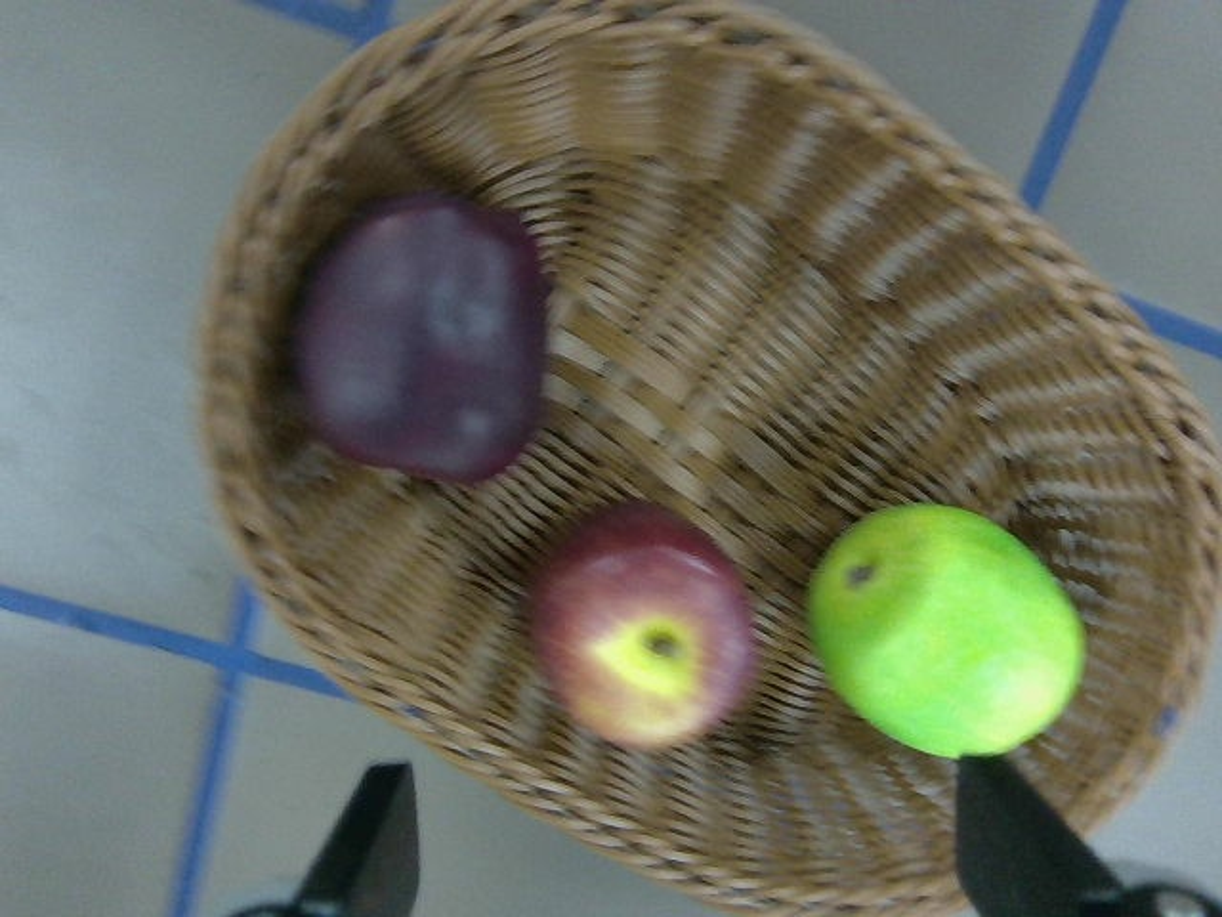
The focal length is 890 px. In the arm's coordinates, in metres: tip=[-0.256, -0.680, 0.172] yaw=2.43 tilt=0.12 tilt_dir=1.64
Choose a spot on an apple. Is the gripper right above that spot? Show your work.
Apple: pixel (642, 639)
Where the gripper would land: (620, 565)
Gap right in the image: about 0.006 m
Gap up in the image: about -0.022 m
Image right, in the arm's axes = (cos(yaw), sin(yaw)) = (cos(2.43), sin(2.43)) = (-0.757, 0.653)
Image up, in the arm's axes = (-sin(yaw), cos(yaw)) = (-0.653, -0.757)
Move = gap right * image right + gap up * image up = 0.006 * (-0.757, 0.653) + (-0.022) * (-0.653, -0.757) = (0.010, 0.021) m
Goal = tip + move = (-0.256, -0.680) + (0.010, 0.021) = (-0.246, -0.659) m
Length of the move = sqrt(0.010^2 + 0.021^2) = 0.023 m
Lined up (within 0.02 m)? 0.023 >= 0.02, so no
